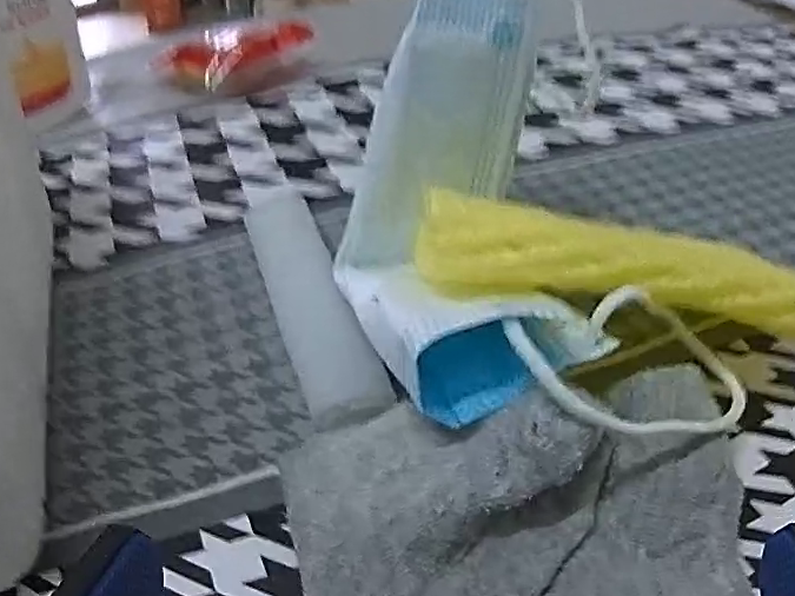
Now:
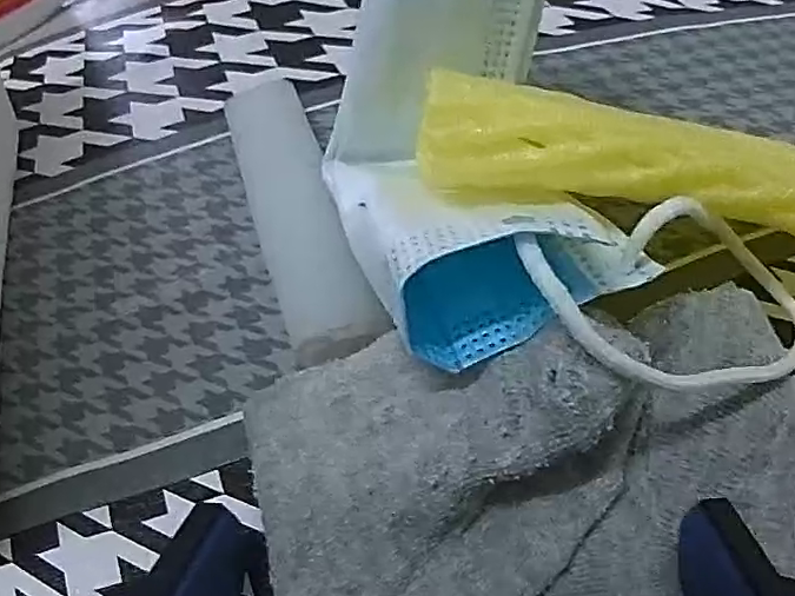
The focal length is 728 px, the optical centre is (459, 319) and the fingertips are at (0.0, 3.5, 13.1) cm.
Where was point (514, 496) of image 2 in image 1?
[505, 527]
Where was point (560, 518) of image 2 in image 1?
[543, 546]
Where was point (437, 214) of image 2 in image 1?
[438, 304]
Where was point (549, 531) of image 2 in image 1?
[534, 556]
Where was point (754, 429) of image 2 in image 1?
[701, 473]
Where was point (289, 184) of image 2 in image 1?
[304, 283]
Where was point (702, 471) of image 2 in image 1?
[661, 507]
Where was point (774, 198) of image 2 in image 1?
[706, 286]
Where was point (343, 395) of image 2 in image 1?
[366, 449]
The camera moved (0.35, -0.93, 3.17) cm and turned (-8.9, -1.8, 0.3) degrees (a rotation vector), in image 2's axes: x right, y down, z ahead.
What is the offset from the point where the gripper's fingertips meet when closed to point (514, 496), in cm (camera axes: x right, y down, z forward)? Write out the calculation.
Same point in image 1: (505, 527)
Lens distortion: small
With the camera's turn undone = (505, 527) rotated by (8.9, 1.8, -0.3) degrees = (527, 409)
Disparity in y = 409 - 496 = -87 px
Pixels from centre = 409 - 319 = 90 px
Depth = (focal length · move down - pixels from centre · move ahead) / disparity = (728 · (-0.93) - 90 · 3.17) / (-87) = (-677.04 - 285.3) / (-87) = -962.34 / (-87) = 11.1 cm
Right of the camera = (x - centre x) · depth / focal length = (514 - 459) · 11.1 / 728 = 0.8 cm
Down from the camera = (y - centre y) · depth / focal length = (496 - 319) · 11.1 / 728 = 2.7 cm
From the fingertips = (right, down, depth) - fingertips = (0.8, 2.7, 11.1) - (0.0, 3.5, 13.1) = (0.8, -0.8, -2.0) cm
Would the fingertips close on that exact spot? maybe
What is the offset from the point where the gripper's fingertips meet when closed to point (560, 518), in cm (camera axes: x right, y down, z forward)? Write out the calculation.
Same point in image 1: (543, 546)
Lens distortion: small
With the camera's turn undone = (543, 546) rotated by (8.9, 1.8, -0.3) degrees = (564, 427)
Disparity in y = 427 - 518 = -91 px
Pixels from centre = 427 - 319 = 108 px
Depth = (focal length · move down - pixels from centre · move ahead) / disparity = (728 · (-0.93) - 108 · 3.17) / (-91) = (-677.04 - 342.36) / (-91) = -1019.4 / (-91) = 11.2 cm
Right of the camera = (x - centre x) · depth / focal length = (560 - 459) · 11.2 / 728 = 1.6 cm
Down from the camera = (y - centre y) · depth / focal length = (518 - 319) · 11.2 / 728 = 3.1 cm
From the fingertips = (right, down, depth) - fingertips = (1.6, 3.1, 11.2) - (0.0, 3.5, 13.1) = (1.6, -0.4, -1.9) cm
Would the fingertips close on that exact spot? yes
